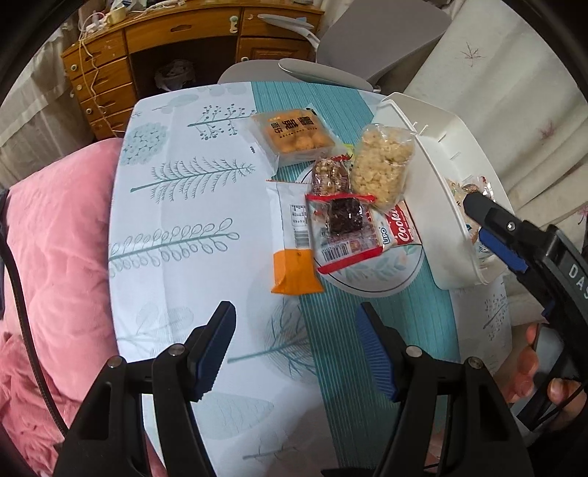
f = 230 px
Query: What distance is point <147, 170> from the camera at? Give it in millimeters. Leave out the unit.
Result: 235
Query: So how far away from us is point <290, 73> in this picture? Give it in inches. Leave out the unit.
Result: 13.7
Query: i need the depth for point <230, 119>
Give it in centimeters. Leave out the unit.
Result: 28.6
